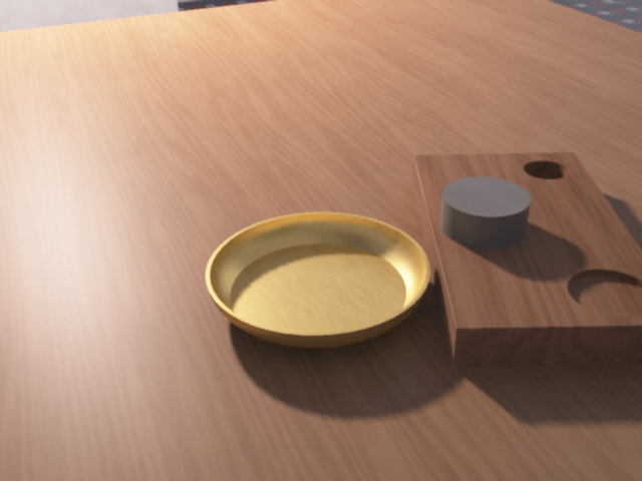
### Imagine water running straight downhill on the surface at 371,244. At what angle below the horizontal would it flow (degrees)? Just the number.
44

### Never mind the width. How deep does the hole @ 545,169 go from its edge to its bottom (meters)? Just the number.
0.01

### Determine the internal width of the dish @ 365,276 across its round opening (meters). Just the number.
0.11

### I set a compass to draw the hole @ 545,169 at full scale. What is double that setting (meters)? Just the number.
0.03

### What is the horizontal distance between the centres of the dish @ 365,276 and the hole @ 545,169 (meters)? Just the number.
0.18

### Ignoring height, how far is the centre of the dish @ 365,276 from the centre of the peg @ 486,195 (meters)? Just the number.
0.10

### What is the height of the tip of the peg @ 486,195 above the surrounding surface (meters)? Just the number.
0.02

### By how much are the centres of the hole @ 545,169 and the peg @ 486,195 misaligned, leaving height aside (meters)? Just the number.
0.09

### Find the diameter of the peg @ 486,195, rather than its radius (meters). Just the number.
0.05

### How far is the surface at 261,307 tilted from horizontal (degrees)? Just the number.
0

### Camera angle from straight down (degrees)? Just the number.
59

